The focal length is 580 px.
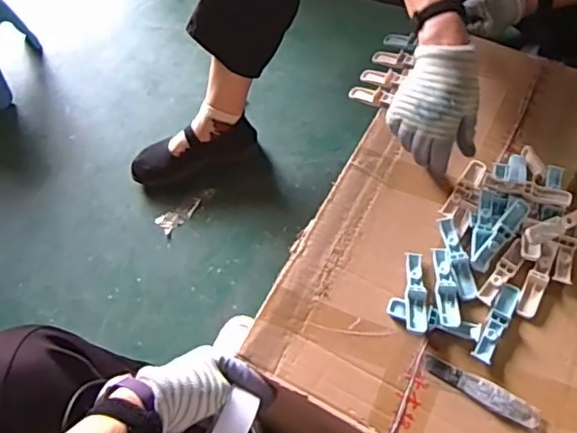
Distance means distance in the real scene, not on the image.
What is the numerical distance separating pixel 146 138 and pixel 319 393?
689 millimetres

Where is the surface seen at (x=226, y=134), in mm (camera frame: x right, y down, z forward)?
(-117, -158, 1082)

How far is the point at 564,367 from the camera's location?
608 mm

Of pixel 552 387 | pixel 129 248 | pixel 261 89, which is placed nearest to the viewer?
pixel 552 387

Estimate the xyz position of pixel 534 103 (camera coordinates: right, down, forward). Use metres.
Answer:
(0.335, -0.155, 0.770)

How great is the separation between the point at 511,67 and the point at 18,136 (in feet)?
2.95

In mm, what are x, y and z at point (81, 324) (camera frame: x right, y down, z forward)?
(-342, 176, 978)

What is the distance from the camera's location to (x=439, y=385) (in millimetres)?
611

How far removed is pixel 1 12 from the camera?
1.07 meters

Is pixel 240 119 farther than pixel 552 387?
Yes

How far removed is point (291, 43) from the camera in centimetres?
124.3

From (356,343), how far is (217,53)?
0.55m

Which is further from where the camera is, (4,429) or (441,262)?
(441,262)

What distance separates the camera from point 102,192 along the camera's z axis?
3.516ft

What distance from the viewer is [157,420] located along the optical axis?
0.53 metres

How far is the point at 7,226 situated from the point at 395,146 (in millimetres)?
716

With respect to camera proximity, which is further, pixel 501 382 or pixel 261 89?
pixel 261 89

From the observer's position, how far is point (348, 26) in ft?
3.99

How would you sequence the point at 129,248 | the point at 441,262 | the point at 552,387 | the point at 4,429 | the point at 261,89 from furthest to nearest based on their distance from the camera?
the point at 261,89 > the point at 129,248 > the point at 441,262 > the point at 552,387 > the point at 4,429

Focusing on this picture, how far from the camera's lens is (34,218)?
1.05m

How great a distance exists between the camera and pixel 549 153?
71.3 cm

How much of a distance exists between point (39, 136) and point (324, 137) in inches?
21.97

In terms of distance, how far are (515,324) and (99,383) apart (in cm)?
43.1
